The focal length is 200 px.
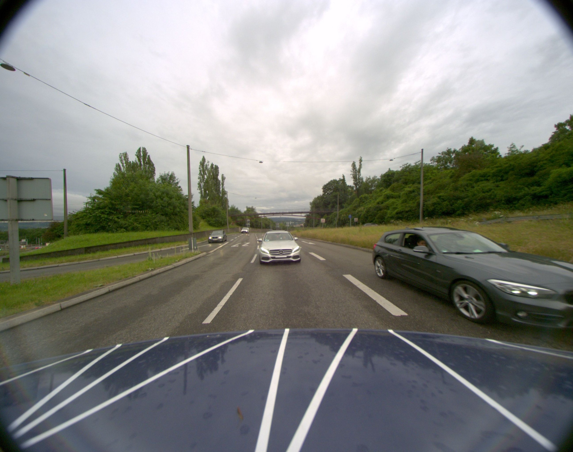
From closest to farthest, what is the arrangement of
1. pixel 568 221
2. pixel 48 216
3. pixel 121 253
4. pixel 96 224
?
pixel 568 221 → pixel 48 216 → pixel 121 253 → pixel 96 224

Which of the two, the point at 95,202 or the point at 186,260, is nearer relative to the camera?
the point at 186,260

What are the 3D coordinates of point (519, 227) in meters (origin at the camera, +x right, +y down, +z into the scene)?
(8.17, -0.03, 7.09)

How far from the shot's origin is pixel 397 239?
5260 millimetres

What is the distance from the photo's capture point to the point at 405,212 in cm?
3480

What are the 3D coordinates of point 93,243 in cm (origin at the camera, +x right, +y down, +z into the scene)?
(-1693, 138, 1756)

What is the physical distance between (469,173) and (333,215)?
39.1 metres

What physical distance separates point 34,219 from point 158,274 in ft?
15.2

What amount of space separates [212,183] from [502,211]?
70836 millimetres

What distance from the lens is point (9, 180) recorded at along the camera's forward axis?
22.4 feet

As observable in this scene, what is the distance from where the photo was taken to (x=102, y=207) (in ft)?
77.7

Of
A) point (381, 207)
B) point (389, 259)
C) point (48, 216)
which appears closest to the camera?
point (389, 259)

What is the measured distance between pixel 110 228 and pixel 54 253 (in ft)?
28.0

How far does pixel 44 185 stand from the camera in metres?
7.09

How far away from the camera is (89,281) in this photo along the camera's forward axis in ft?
22.1

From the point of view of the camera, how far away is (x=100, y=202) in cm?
2279

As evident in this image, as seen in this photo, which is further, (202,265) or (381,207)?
(381,207)

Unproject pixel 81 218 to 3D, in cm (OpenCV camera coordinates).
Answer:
(-2358, -108, 2304)

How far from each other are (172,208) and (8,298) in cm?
2455

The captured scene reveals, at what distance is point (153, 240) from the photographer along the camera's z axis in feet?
63.8

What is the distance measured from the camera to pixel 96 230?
2329 centimetres

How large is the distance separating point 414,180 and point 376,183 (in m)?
30.0

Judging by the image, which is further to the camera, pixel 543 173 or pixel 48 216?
pixel 543 173
